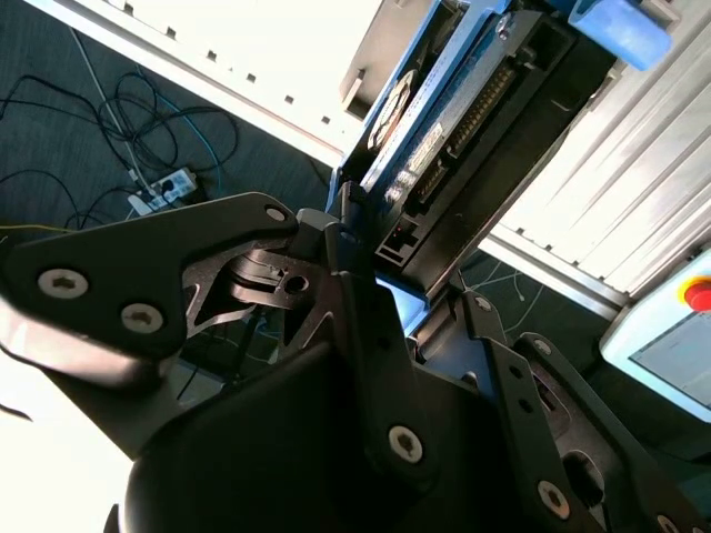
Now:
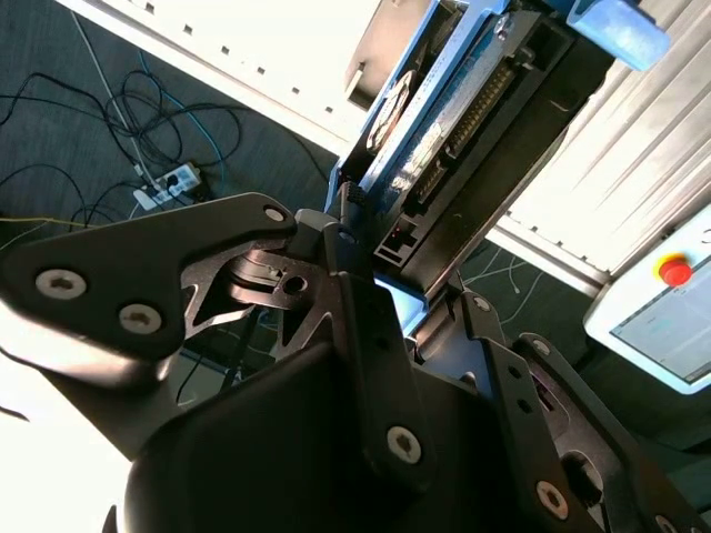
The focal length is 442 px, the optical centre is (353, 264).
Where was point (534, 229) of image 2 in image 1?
[548, 248]
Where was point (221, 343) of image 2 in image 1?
[218, 352]
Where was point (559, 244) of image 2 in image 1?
[575, 264]
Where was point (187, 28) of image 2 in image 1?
[169, 31]
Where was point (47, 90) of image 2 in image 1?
[38, 93]
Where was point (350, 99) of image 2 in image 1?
[348, 109]
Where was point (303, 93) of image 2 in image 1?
[298, 103]
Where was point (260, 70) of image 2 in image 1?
[250, 77]
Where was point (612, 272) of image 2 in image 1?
[632, 293]
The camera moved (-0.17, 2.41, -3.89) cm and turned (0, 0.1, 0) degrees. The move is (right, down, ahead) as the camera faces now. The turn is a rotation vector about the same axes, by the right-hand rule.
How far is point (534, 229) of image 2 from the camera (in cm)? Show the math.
Same point in image 1: (548, 248)
Lens distortion: small
Without the rotation = (548, 248) rotated by (0, -0.1, 0) degrees = (547, 248)
Parallax in y = 248 - 229 = 19 px
Pixels from centre = 248 - 264 = -16 px
Depth = (focal length * move down - pixels from centre * move ahead) / parallax = (442 * 2.41 - (-16) * (-3.89)) / 19 = (1065.22 - 62.24) / 19 = 1002.98 / 19 = 52.8 cm
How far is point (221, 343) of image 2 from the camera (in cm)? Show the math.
Same point in image 1: (218, 352)
Lens distortion: small
Without the rotation = (218, 352) rotated by (0, -0.1, 0) degrees = (217, 352)
Parallax in y = 352 - 343 = 9 px, too small to triangulate
Depth ≈ 168.3 cm
